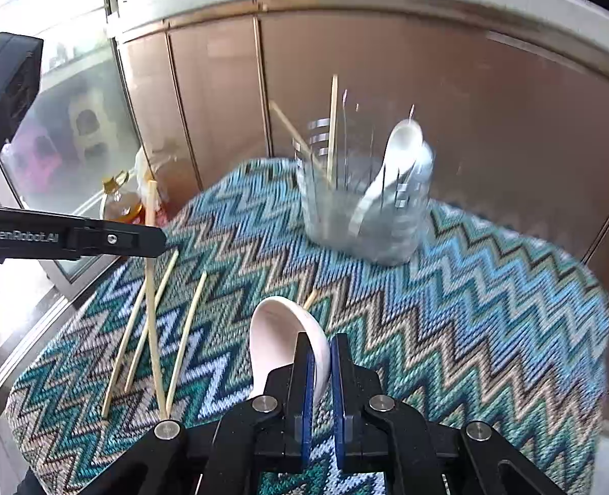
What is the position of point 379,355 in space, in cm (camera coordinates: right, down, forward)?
(6.9, 10.0, 27.4)

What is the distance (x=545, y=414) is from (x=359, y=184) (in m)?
0.297

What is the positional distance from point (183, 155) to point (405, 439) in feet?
2.672

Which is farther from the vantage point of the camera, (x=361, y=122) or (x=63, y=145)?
(x=63, y=145)

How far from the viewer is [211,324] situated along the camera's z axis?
1.021 ft

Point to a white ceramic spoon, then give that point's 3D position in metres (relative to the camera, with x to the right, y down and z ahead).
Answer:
(273, 327), at (-0.014, 0.035, 0.134)

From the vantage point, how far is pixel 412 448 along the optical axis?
58 millimetres

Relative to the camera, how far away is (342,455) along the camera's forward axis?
0.209 feet

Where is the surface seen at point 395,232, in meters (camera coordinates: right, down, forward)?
(0.093, -0.015, 0.313)

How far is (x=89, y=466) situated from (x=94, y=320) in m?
0.181

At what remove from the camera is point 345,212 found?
1.056 ft

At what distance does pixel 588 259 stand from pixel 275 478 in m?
0.483

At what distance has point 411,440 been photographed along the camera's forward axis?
6.1 cm

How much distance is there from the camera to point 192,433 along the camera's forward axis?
0.066 metres

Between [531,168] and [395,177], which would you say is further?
[531,168]

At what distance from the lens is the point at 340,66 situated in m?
0.382

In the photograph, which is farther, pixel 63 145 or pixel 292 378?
pixel 63 145

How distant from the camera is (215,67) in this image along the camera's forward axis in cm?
50.0
